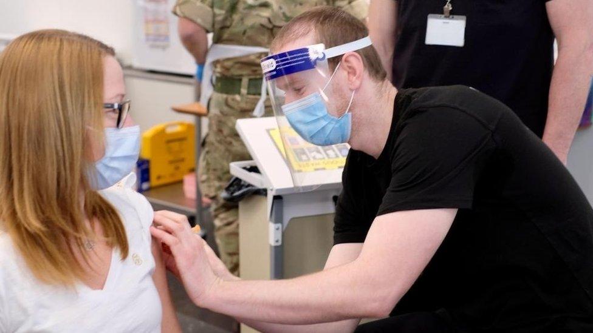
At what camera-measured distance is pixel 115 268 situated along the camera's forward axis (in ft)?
4.37

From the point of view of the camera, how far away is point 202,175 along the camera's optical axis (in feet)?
10.0

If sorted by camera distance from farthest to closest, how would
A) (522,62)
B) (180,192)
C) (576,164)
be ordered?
(180,192)
(576,164)
(522,62)

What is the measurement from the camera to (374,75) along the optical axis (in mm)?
1490

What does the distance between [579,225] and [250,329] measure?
50.4 inches

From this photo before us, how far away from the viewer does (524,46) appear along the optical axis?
202 centimetres

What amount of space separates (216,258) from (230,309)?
19cm

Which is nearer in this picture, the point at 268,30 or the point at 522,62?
the point at 522,62

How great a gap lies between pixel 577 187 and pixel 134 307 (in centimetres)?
90

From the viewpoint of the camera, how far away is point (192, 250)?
138 centimetres

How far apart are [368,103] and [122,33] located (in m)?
4.27

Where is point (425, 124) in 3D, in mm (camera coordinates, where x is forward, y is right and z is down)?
(1352, 242, -80)

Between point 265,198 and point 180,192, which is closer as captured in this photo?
point 265,198

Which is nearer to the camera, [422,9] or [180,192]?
[422,9]

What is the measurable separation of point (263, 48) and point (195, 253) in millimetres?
1511

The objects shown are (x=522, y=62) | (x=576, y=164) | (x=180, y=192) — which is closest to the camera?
(x=522, y=62)

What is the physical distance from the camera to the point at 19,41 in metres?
1.27

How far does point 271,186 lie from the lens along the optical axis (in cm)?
209

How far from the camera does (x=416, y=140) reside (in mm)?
1344

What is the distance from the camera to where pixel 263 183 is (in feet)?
7.38

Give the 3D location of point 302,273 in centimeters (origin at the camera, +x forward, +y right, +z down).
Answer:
(233, 2, 35)

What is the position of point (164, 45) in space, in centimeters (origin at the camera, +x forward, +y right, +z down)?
(504, -93, -85)

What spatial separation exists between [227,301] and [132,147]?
0.34m
